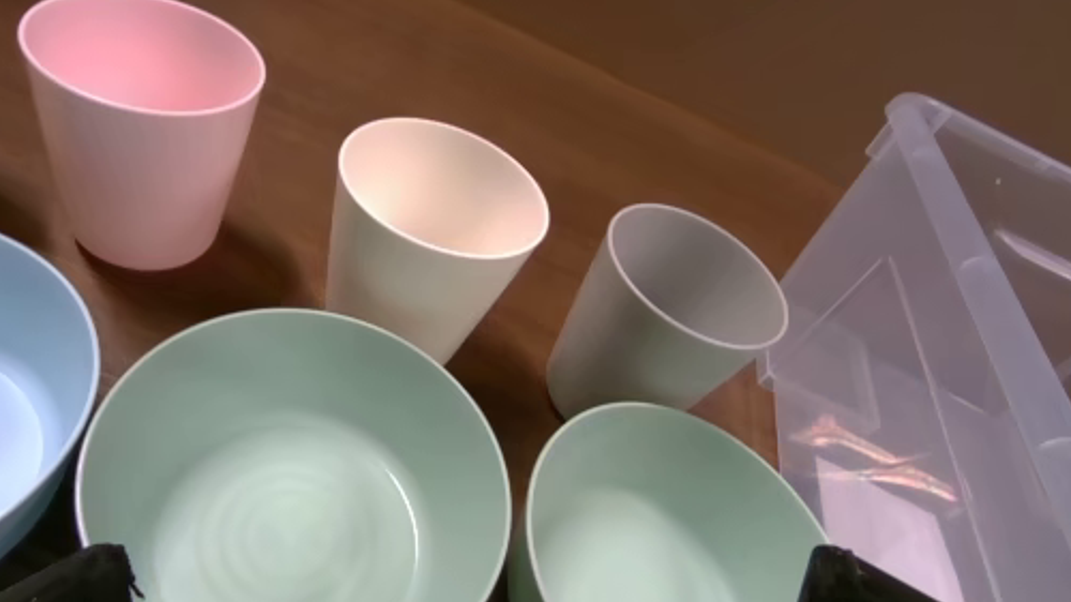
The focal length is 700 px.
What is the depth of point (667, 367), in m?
0.249
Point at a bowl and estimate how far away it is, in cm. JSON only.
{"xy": [294, 472], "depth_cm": 24.3}
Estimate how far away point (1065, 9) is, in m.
0.475
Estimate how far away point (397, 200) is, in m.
0.281
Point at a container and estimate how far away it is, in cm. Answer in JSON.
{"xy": [956, 371], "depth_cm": 23.4}
